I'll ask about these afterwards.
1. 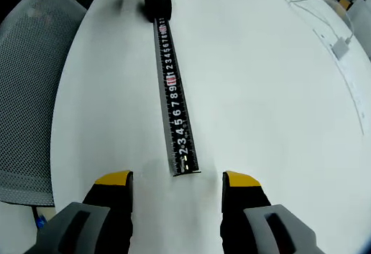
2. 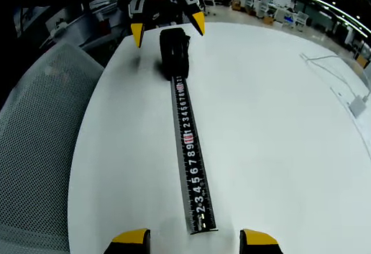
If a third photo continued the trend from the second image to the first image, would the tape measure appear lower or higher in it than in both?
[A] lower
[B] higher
B
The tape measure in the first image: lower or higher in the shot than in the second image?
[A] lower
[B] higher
B
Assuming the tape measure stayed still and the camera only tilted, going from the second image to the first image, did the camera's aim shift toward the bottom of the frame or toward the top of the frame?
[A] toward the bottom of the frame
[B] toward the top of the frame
A
